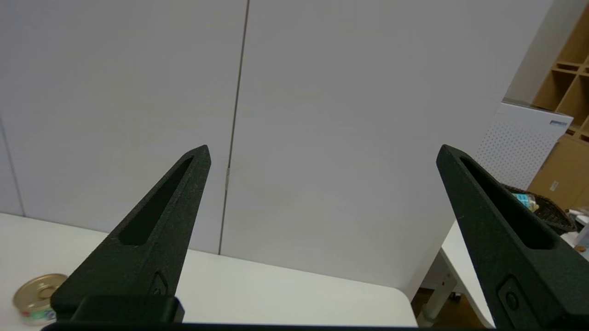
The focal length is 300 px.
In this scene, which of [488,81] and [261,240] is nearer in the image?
[488,81]

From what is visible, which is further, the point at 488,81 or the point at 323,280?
the point at 323,280

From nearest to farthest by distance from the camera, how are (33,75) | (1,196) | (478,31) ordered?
(478,31) < (33,75) < (1,196)

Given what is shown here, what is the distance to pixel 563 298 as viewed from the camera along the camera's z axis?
6.0 cm

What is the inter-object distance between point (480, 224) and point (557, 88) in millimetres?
2501

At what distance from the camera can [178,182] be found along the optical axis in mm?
94

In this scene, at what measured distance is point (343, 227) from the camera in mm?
579

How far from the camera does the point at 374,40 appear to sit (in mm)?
434

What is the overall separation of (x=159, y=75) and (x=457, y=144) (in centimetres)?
49.9

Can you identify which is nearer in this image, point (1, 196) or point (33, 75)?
point (33, 75)

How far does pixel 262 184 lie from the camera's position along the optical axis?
546 mm

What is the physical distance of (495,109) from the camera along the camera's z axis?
0.470 metres

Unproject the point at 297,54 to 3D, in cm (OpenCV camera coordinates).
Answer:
(0.1, -17.0, 44.7)

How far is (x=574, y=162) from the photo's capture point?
148.4cm

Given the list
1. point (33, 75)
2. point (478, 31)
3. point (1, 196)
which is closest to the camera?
point (478, 31)

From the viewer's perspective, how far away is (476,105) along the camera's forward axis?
46.8 centimetres

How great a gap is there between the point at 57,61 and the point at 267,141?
1.172ft

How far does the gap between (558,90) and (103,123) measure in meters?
2.505

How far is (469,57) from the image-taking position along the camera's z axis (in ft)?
1.439

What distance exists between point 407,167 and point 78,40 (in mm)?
567

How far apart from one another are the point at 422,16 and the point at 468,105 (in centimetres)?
15.7

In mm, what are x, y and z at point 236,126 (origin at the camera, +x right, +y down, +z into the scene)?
(-102, -69, 501)

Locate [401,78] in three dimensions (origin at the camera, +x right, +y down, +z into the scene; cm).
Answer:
(15.9, -13.6, 45.5)
